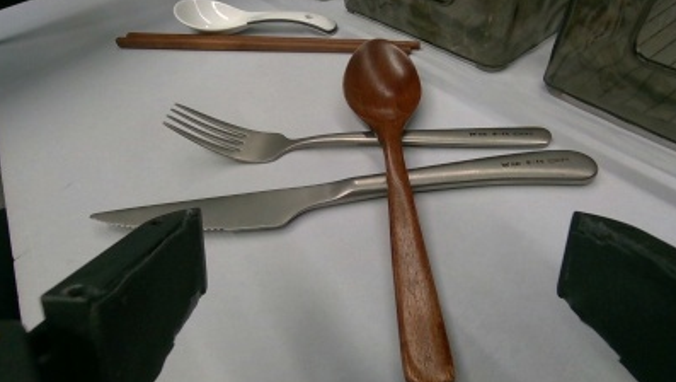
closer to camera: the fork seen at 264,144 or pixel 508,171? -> Pixel 508,171.
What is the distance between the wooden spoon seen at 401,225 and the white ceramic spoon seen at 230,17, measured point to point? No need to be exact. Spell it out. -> Twenty-four centimetres.
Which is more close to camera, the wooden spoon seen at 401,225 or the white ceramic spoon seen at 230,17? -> The wooden spoon.
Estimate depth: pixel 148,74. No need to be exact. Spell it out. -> Twenty-eight centimetres.
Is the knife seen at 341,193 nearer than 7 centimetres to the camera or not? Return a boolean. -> False
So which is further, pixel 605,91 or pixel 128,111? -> Pixel 128,111.
